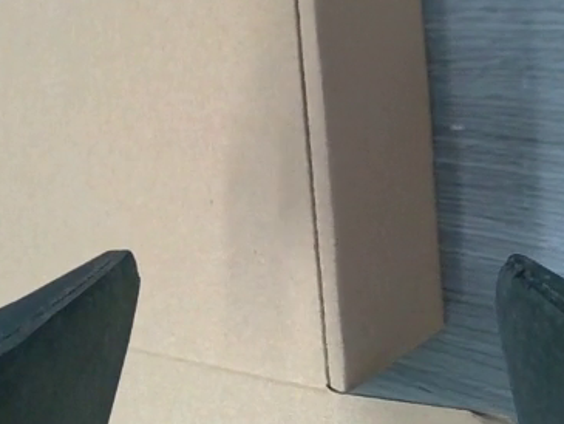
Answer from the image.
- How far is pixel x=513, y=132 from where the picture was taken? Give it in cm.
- around 20.7 cm
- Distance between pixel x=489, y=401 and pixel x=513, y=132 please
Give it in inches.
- around 3.7 in
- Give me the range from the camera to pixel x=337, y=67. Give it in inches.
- around 7.2 in
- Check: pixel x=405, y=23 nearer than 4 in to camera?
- no
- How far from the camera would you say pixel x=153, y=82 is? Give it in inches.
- around 8.5 in
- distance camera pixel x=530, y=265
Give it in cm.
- around 12.9 cm
